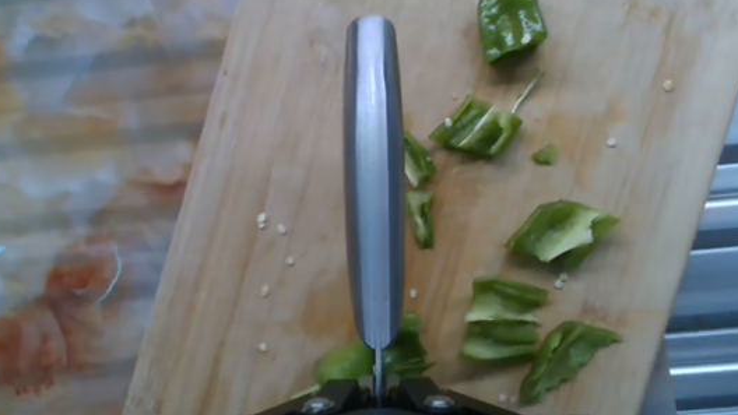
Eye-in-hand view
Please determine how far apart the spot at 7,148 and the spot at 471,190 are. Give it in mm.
about 245 millimetres
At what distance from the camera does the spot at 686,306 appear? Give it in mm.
about 302 millimetres
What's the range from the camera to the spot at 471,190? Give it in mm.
about 295 millimetres
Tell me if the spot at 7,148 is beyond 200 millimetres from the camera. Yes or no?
yes
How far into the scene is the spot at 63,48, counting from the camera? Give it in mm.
about 338 millimetres
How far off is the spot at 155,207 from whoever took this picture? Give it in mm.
about 333 millimetres
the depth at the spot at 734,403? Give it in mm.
about 300 millimetres
